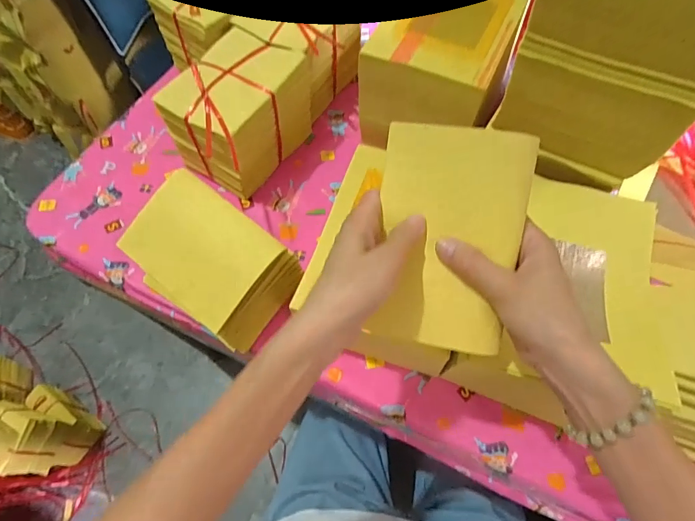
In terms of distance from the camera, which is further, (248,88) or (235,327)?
(248,88)

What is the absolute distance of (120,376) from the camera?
46.37 inches

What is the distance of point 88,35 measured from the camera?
122.8cm

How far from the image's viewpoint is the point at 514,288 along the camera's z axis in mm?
277

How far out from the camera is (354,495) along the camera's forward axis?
0.55 m

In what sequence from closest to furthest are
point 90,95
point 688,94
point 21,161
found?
point 688,94, point 90,95, point 21,161

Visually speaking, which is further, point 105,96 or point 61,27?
point 105,96

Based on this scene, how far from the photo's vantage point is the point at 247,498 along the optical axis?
3.388 ft

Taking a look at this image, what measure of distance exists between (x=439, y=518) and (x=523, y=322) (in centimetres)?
42.3

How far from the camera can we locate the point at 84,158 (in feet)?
1.94

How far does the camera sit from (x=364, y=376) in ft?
1.51

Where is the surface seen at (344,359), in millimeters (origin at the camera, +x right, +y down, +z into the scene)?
(-4, 114, 466)

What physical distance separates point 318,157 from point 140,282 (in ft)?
0.98

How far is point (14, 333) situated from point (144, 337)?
15.14 inches

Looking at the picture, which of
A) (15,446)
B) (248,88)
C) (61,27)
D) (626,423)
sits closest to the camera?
(626,423)

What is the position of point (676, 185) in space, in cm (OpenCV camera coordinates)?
(47.2, -10.9, 58.2)

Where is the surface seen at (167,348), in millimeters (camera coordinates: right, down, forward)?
(-537, 264, 1209)

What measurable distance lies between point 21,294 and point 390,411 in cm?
134.9

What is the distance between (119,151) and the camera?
607mm

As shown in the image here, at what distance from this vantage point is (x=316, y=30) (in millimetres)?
541

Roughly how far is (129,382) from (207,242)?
37.43 inches

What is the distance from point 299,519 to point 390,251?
0.43 metres

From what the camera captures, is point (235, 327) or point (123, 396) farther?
point (123, 396)
